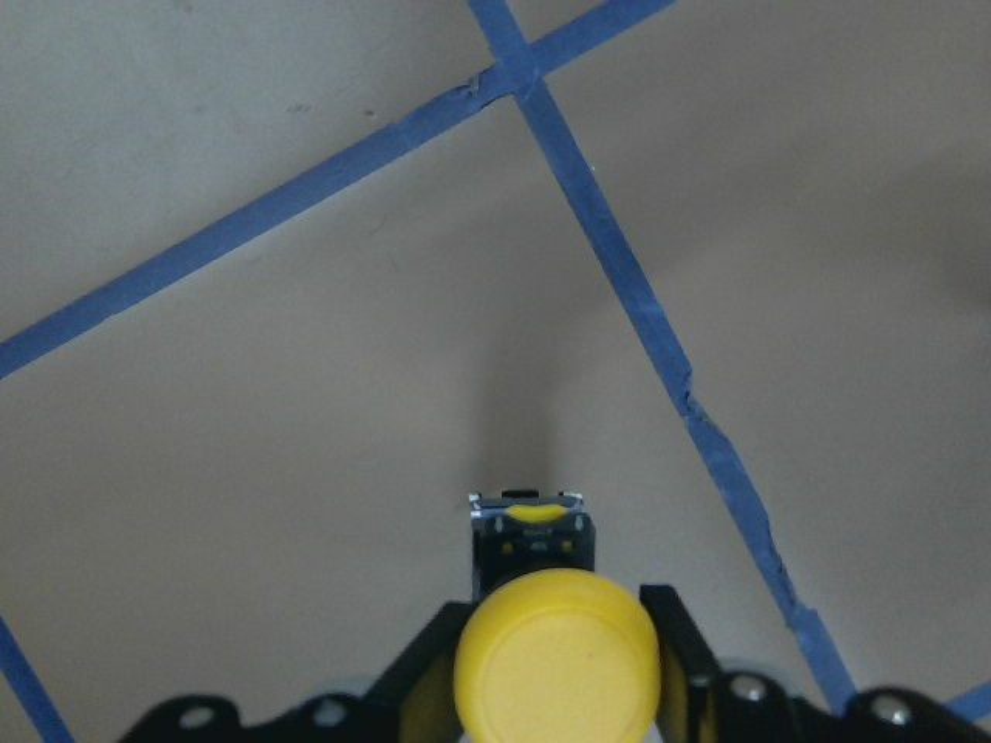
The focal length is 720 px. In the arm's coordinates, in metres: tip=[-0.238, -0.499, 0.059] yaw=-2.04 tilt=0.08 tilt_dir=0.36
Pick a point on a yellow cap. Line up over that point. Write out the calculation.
Yellow cap: pixel (559, 658)
Spot straight below the gripper: (553, 635)
Offset right in the picture: about 0.001 m
Offset up in the picture: about 0.009 m (measured parallel to the ground, though from here the point appears below the landing spot)
Picture right, in the arm's axes = (cos(yaw), sin(yaw)) = (cos(-2.04), sin(-2.04)) = (-0.452, -0.892)
Picture up, in the arm's axes = (-sin(yaw), cos(yaw)) = (0.892, -0.452)
Move = offset right * picture right + offset up * picture up = 0.001 * (-0.452, -0.892) + 0.009 * (0.892, -0.452) = (0.008, -0.005) m
Goal = tip + move = (-0.238, -0.499) + (0.008, -0.005) = (-0.230, -0.504) m
Length of the move = sqrt(0.008^2 + (-0.005)^2) = 0.009 m
Lined up to begin with (within 0.02 m)? 0.009 < 0.02, so yes
